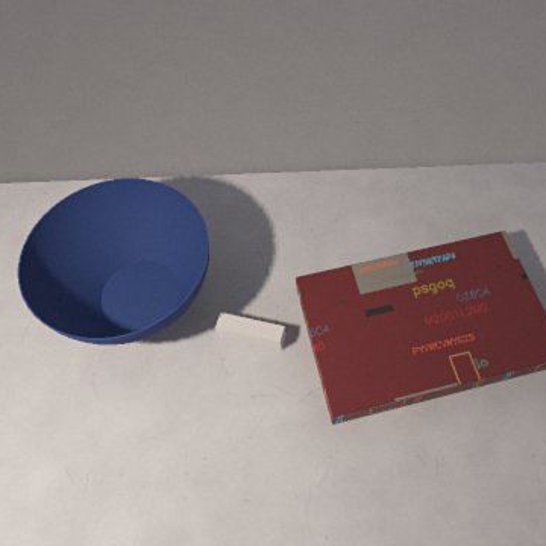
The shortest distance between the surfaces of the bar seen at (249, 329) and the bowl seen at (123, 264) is 3.1 centimeters.
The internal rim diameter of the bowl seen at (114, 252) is 17.3 centimeters.
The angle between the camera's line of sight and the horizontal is 61 deg.
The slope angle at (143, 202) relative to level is 68 deg.
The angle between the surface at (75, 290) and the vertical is 36 deg.
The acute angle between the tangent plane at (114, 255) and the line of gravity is 40 deg.
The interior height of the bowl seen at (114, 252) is 8.6 centimeters.
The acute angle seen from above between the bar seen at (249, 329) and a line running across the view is 16 deg.
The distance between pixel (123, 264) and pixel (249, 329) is 17.0 centimeters.
